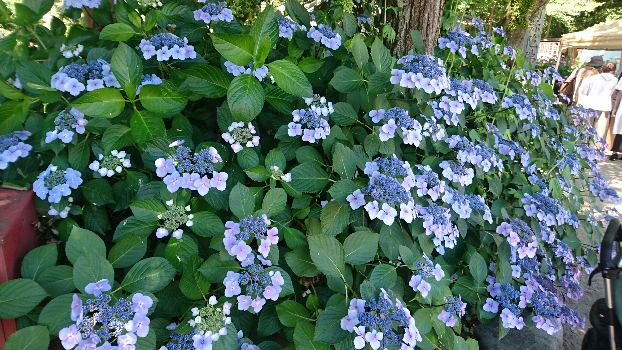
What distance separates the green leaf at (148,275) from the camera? Maybe 36.5 in.
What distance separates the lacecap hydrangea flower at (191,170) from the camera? Maybe 38.0 in.
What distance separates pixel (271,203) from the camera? Maybe 39.7 in.
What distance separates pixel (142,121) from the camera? Maybe 39.6 in.
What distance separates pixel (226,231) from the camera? Maybe 37.8 in.
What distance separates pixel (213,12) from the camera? Maybe 44.8 in.
